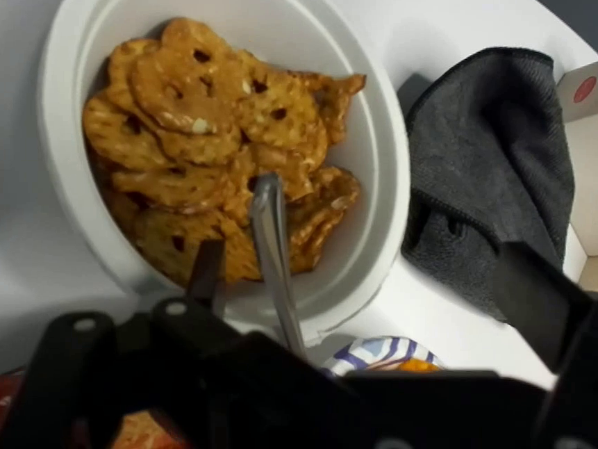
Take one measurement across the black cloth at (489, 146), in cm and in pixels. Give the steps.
Real span ≈ 16.2 cm
Opposite edges: (486, 312), (491, 48)
Span in the image = sqrt((491 - 486)^2 + (312 - 48)^2) = 264 px
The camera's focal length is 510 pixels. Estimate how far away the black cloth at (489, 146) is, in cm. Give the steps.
Depth = focal length * real span / span in the image = 510 * 16.2 / 264 = 31.3 cm
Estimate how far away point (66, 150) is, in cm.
13.9
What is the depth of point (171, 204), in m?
0.184
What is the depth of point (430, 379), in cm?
9.5
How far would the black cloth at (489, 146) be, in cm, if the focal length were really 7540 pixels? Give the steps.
Depth = focal length * real span / span in the image = 7540 * 16.2 / 264 = 462.7 cm
